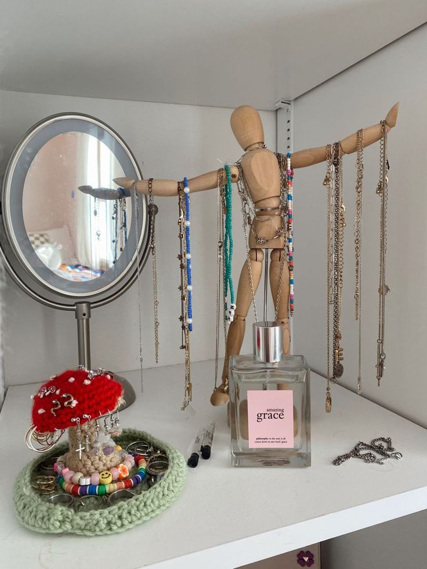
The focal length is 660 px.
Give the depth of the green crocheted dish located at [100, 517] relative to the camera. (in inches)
19.0 inches
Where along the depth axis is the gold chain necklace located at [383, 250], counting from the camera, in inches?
24.4 inches
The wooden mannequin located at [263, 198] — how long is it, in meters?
0.287 meters
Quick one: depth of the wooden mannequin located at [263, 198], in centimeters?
62.6 centimeters
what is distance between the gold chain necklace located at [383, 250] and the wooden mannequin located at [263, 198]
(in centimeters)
12.3 centimeters
